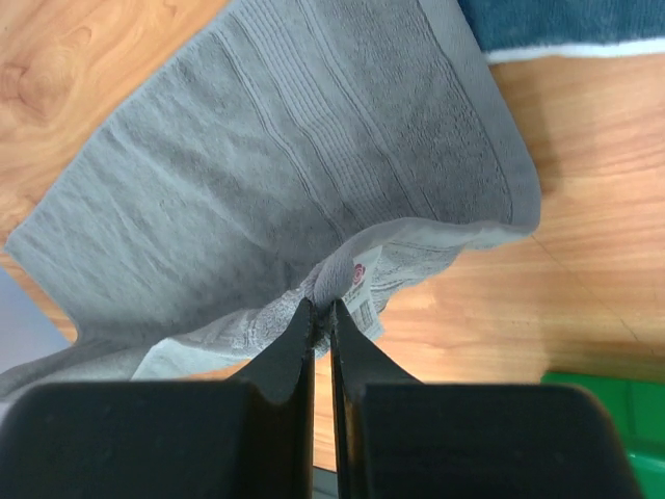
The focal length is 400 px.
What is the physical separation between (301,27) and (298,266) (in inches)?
6.39

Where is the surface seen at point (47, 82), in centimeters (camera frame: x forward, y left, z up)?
(34.6, 24.4, 14.4)

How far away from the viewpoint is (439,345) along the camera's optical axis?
31.4cm

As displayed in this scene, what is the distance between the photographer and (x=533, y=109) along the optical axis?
0.191m

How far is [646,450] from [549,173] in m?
0.149

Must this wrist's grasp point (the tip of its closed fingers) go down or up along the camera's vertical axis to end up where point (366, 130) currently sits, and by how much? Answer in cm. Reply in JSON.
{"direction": "up", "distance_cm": 8.8}

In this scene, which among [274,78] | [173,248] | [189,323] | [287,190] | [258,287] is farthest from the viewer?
[189,323]

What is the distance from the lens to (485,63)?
7.35 inches

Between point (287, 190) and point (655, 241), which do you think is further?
point (287, 190)

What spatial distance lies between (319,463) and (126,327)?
0.521m

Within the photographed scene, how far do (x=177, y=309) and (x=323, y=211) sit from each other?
9.96 inches

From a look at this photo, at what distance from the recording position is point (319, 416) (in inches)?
3.76

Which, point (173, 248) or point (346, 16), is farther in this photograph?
point (173, 248)

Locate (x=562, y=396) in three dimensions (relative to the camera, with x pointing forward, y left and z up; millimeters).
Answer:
(33, -19, -12)

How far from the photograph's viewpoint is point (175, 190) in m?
0.346

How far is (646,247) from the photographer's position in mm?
203

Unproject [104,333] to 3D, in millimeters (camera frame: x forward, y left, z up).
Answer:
(587, 329, -126)

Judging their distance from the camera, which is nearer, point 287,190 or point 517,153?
point 517,153

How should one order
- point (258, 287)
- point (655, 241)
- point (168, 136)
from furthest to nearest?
point (258, 287)
point (168, 136)
point (655, 241)

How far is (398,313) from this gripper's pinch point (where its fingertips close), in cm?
17.7

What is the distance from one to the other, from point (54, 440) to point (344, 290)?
0.395 ft

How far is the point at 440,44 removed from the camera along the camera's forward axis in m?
0.190

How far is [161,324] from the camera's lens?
0.484m

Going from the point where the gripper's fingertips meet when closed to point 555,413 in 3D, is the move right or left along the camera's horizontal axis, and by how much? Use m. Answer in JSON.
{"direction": "right", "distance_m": 0.019}

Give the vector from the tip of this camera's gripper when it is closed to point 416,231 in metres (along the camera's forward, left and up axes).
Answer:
(0.025, -0.039, 0.027)

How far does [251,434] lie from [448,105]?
0.204m

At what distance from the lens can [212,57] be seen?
0.253m
